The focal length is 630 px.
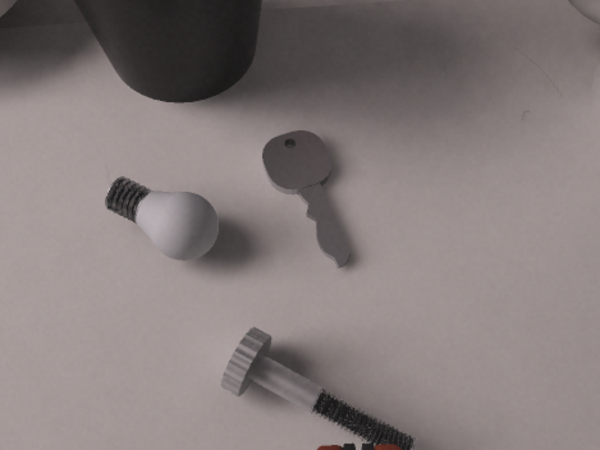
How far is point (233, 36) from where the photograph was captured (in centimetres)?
20.7

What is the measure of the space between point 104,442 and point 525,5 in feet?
0.733

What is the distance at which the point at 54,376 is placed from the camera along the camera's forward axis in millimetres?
187

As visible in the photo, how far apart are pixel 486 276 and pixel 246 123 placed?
98mm

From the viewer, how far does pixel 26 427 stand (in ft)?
0.592

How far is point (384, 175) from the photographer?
0.720 feet

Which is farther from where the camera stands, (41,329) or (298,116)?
(298,116)

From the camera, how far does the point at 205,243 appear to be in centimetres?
19.2

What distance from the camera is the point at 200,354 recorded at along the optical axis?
0.191 metres

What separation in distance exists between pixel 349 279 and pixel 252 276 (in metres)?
0.031

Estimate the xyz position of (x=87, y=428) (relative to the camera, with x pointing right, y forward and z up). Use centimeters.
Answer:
(-6.0, 18.1, -5.8)

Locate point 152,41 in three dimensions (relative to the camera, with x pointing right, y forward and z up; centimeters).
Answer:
(-4.5, 19.5, 5.6)

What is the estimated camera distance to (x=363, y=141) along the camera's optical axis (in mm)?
225

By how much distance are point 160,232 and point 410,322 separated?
81 millimetres

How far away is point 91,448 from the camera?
0.585ft

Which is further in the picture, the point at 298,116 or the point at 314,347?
the point at 298,116
